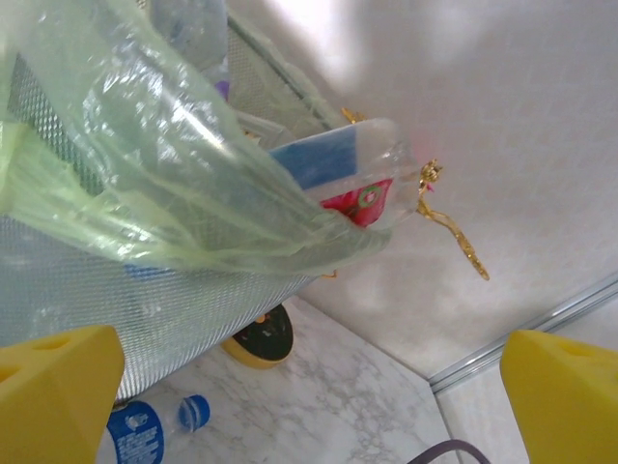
**Along the viewing direction, how far away is the red label near (359, 205)? Tell me briefly.**
Maybe 19.6 centimeters.

**how much further forward from the jaw tips to the pale green bag near (145, 193)
Tell me briefly.**
Estimated 6.7 centimeters.

**up or down in the cam view to aim at the pale green bag near (145, 193)
Tell me briefly.**
That's a move up.

**Would the gripper have to move left or right to meet the red label near (359, 205)? Tell me briefly.**
Right, judging by the image.

**Based on this wrist cam shot, is the pale green bag near (145, 193) left of where the TCP is now? (Y/N)**
Y

